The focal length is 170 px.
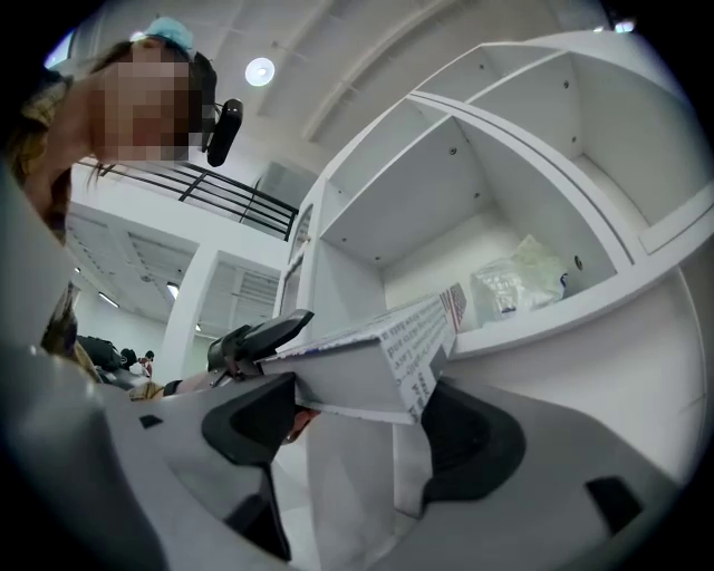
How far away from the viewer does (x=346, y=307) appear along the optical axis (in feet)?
1.299

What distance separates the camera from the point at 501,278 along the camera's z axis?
0.152 meters

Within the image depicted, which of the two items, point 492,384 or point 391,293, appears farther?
point 391,293

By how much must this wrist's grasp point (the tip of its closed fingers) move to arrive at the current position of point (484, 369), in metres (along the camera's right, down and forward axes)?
(0.247, 0.104, 0.148)

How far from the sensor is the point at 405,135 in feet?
1.369

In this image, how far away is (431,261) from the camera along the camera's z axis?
1.389ft

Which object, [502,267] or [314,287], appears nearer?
[502,267]

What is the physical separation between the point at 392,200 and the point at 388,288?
0.867 ft

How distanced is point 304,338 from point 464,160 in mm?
453

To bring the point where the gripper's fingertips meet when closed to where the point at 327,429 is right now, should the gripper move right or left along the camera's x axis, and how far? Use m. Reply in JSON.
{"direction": "left", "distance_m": 0.048}

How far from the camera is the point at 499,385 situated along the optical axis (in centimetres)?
22.5

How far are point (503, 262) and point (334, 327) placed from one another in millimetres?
312

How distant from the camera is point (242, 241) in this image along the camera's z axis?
63.90 inches

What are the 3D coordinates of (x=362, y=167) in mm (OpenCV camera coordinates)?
(16, -419, 522)

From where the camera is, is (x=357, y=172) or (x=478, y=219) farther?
(x=357, y=172)

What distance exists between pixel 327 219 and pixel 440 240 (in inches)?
12.80

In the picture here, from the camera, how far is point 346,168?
1.726 ft

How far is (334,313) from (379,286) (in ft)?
0.674

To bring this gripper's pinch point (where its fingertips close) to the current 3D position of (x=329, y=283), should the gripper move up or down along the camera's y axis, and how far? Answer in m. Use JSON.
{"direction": "up", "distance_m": 0.059}

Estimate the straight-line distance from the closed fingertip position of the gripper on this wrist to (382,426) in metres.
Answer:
0.349

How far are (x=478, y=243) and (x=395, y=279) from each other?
0.247 m

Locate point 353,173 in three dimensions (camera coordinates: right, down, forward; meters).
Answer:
(-0.016, -0.408, 0.540)

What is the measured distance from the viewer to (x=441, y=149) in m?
0.230

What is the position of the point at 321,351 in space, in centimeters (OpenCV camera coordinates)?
(-1.6, 3.0, 7.3)

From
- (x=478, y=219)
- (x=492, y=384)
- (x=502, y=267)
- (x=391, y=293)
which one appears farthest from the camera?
(x=391, y=293)

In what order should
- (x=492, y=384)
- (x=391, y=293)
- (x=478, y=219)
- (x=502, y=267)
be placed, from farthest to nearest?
(x=391, y=293) → (x=478, y=219) → (x=492, y=384) → (x=502, y=267)

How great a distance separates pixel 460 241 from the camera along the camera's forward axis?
37.1 cm
